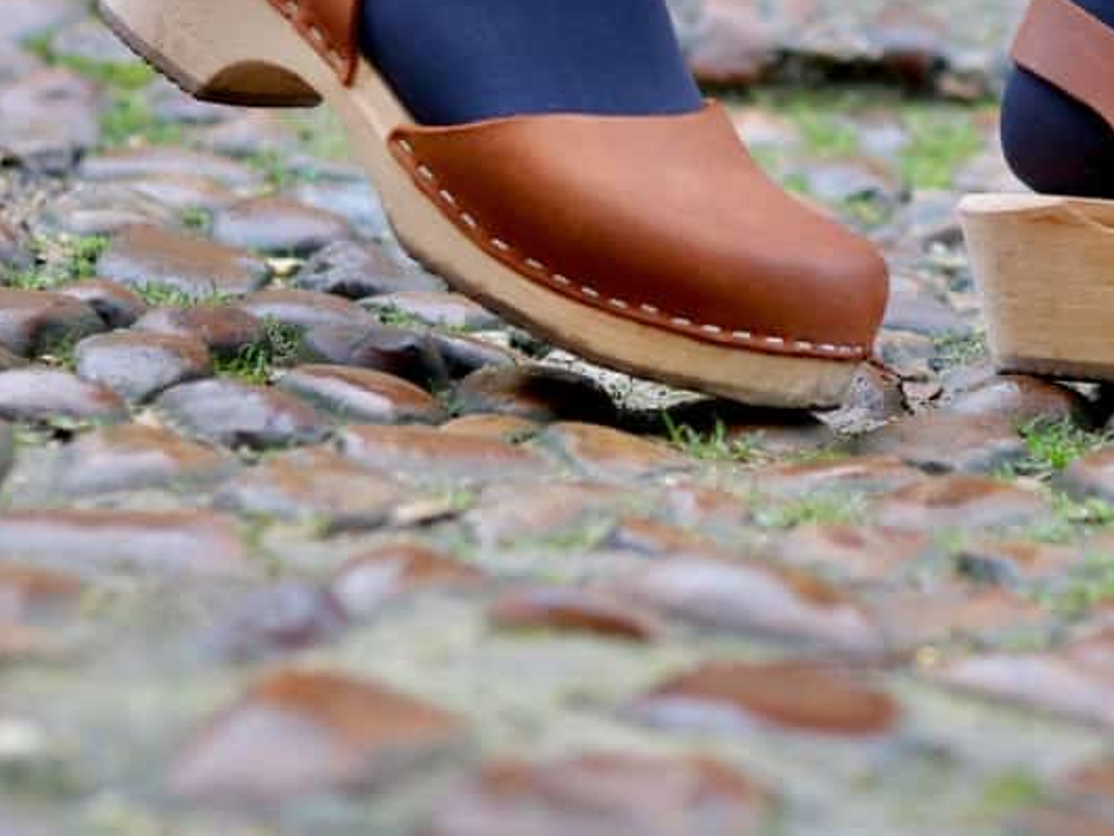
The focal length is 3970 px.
Measure the tan leather toe cap at (x=656, y=227) for me, longest side. I need it in m. 0.140 meters.
If you measured straight from the heel of clog at (x=1108, y=294) to the tan leather toe cap at (x=656, y=227) with a ruler, what would you get? I need it in m. 0.146 meters.
